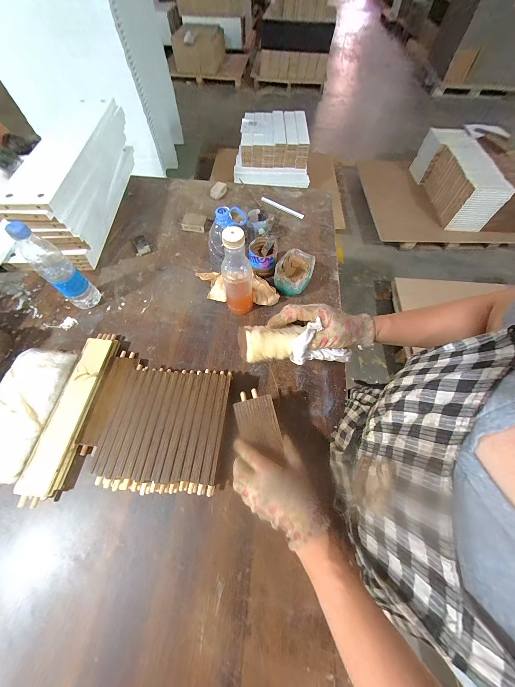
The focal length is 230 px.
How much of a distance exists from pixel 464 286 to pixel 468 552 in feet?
5.663

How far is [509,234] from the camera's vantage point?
1503 mm

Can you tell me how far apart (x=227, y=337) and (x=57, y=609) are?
0.498m

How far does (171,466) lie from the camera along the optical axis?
1.200 feet

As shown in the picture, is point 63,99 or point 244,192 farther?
point 63,99

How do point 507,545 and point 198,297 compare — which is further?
point 198,297

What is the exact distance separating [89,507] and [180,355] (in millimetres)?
301

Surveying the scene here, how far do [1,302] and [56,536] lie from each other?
55.1 centimetres

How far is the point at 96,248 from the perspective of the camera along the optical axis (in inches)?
23.96

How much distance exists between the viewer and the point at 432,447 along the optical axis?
199mm

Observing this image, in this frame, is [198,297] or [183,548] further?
[198,297]

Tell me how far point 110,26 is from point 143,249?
1381mm

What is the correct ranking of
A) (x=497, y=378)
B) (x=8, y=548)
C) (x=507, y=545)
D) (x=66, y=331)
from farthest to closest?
(x=66, y=331) → (x=8, y=548) → (x=497, y=378) → (x=507, y=545)

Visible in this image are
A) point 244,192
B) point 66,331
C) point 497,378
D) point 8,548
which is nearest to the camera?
point 497,378

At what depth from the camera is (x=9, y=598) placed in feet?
1.120

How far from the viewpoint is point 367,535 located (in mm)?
226

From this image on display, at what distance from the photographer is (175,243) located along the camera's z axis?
692 millimetres

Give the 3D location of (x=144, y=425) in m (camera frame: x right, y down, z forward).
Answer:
(-0.190, 0.138, 0.394)

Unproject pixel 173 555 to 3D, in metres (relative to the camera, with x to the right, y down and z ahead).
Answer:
(-0.131, 0.332, 0.366)

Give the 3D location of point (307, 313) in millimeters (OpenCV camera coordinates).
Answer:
(70, -43, 330)

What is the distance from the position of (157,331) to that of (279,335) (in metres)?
0.355

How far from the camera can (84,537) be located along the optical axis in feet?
1.227

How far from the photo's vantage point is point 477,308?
33.2 cm
